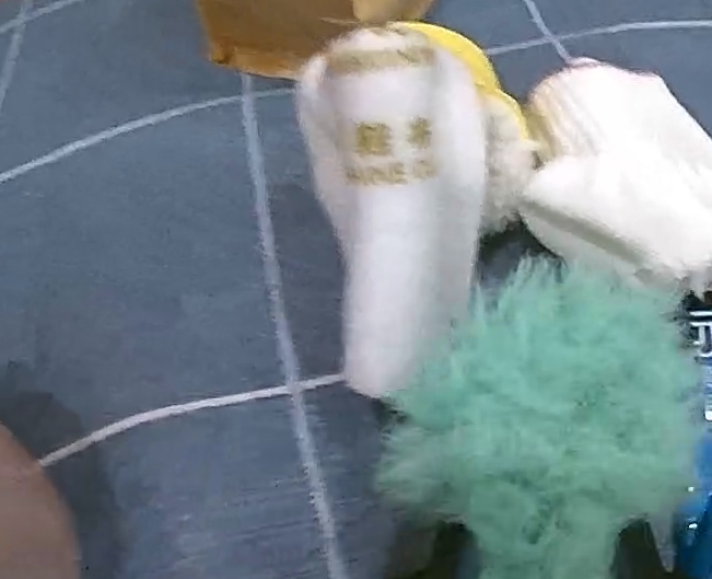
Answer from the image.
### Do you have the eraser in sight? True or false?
false

### Which lies at the greater depth: the white sock at <643, 198> or pixel <316, 267>?
pixel <316, 267>

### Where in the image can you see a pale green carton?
not in view

